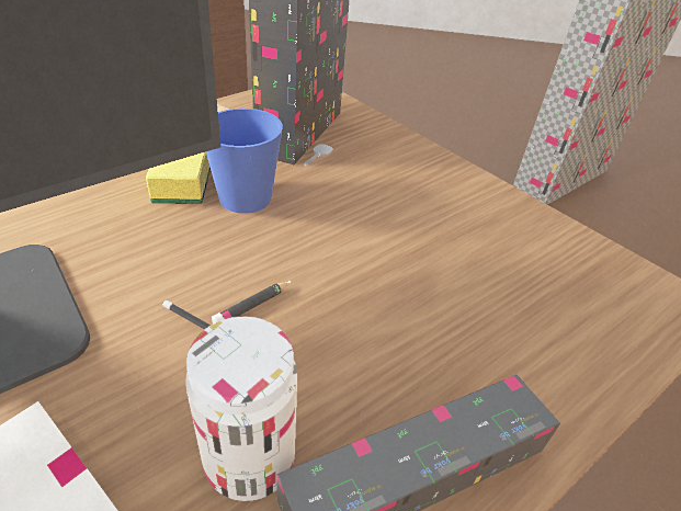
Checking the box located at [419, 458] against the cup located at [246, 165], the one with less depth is the box.
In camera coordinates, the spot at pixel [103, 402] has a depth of 39 centimeters.
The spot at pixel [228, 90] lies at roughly 236 centimeters from the camera.
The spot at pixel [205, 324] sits 45 centimeters from the camera.
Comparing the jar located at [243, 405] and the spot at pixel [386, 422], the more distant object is the spot at pixel [386, 422].
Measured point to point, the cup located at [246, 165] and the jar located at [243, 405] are 32 centimeters apart.
